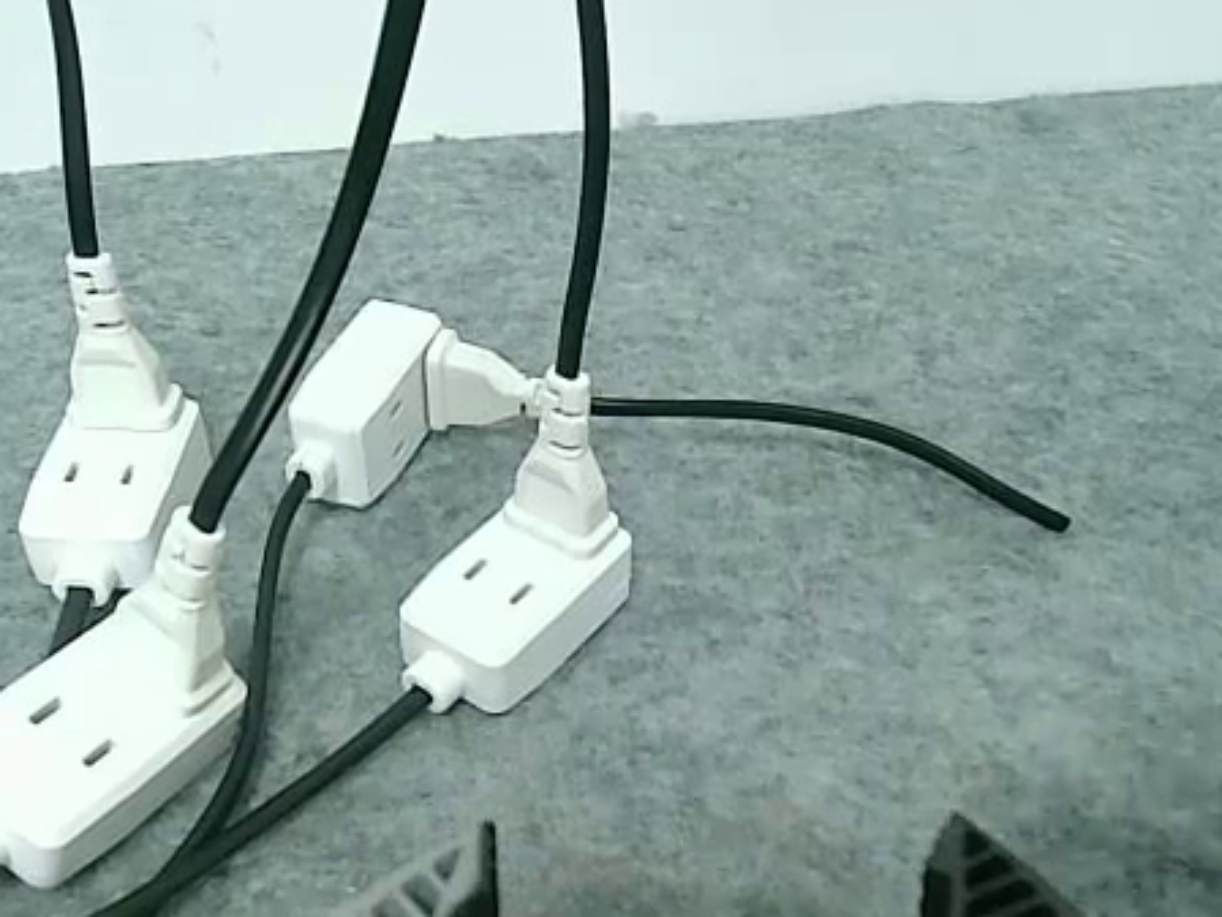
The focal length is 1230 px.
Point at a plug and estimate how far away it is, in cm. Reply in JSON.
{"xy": [50, 776], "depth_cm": 18.5}
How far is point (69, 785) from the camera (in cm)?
18.5
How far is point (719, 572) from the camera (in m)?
0.23
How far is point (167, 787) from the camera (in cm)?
19.3
